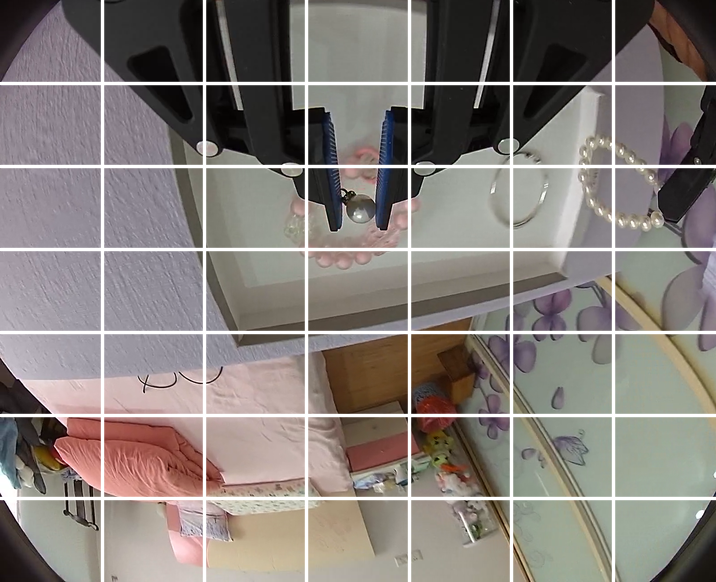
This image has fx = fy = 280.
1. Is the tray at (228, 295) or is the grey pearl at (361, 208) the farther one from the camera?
the tray
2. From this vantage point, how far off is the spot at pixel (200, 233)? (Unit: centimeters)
approx. 13.4 cm
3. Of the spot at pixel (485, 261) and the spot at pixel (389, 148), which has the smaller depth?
the spot at pixel (389, 148)
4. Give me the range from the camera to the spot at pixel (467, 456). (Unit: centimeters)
approx. 167.2 cm
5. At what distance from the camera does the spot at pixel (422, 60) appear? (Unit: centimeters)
approx. 12.3 cm
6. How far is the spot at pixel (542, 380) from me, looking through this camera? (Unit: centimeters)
approx. 100.5 cm
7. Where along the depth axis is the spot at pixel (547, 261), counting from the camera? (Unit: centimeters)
approx. 24.8 cm
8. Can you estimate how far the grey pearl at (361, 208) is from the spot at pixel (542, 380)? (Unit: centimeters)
approx. 129.4 cm
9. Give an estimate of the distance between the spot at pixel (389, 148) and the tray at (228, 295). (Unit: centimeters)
approx. 14.4 cm
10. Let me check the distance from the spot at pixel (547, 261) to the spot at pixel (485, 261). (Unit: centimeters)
approx. 9.2 cm
